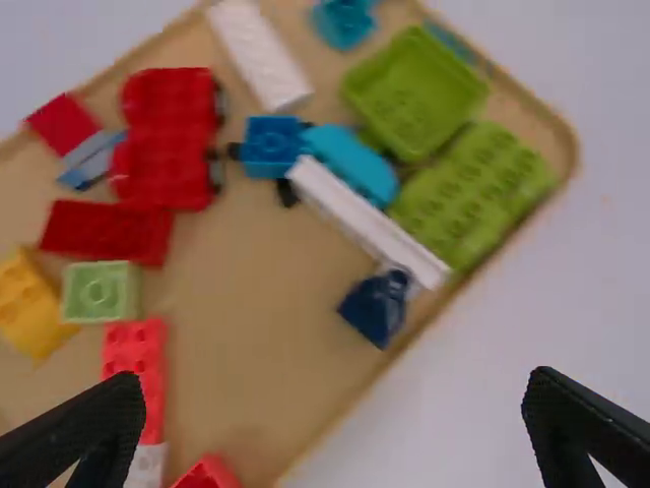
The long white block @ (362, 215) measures 2 centimetres across.
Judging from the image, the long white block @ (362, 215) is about 10 centimetres long.
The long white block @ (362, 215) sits 21 centimetres from the camera.
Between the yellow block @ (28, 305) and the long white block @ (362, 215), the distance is 19 centimetres.
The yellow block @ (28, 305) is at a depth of 21 centimetres.
